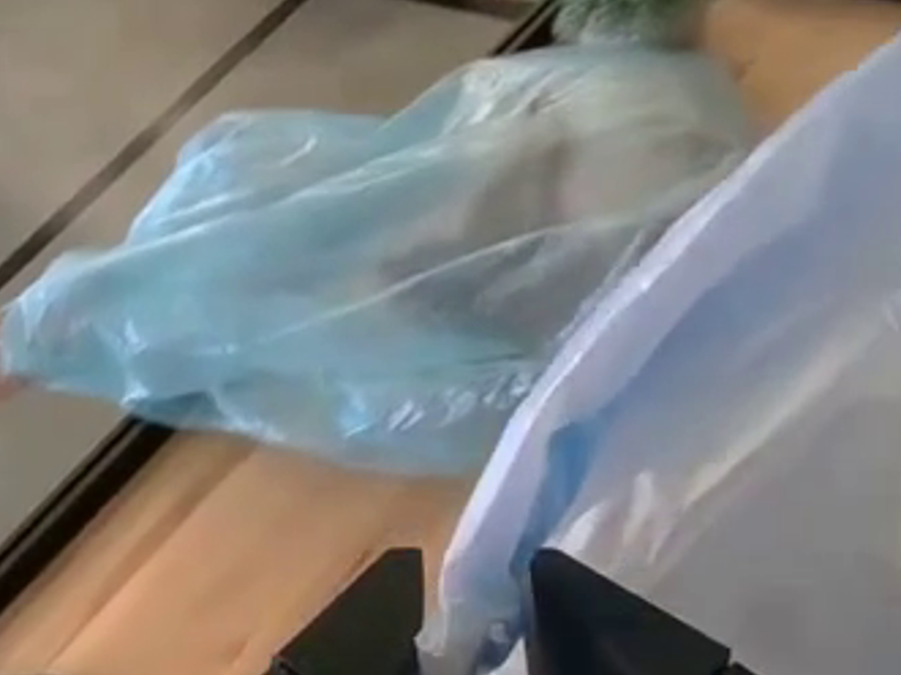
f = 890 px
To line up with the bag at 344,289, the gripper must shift left.
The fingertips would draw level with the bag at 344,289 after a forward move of 14 inches.
